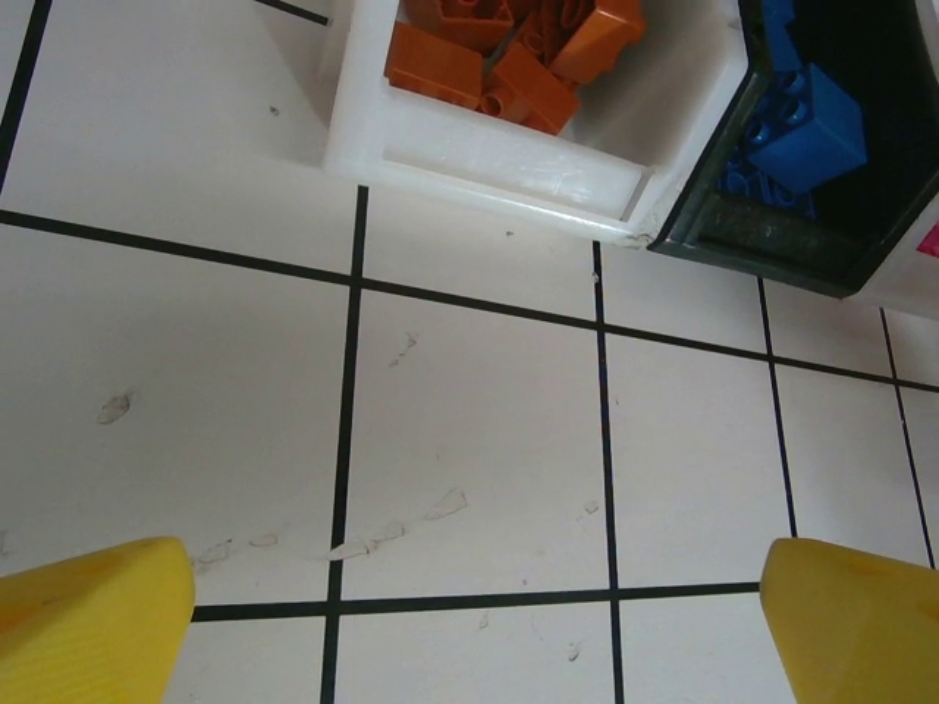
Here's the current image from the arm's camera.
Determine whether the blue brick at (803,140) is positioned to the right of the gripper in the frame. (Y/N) Y
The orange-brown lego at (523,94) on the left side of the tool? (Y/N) N
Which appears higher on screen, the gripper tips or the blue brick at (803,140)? In the picture, the blue brick at (803,140) appears higher than the gripper tips.
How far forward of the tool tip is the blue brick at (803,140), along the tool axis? The blue brick at (803,140): 18.7 centimetres.
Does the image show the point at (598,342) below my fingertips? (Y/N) N.
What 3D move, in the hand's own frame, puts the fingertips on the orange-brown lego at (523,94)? Go 1.7 centimetres right, 6.4 centimetres up and 15.0 centimetres forward.
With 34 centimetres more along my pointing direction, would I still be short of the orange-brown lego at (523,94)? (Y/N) N
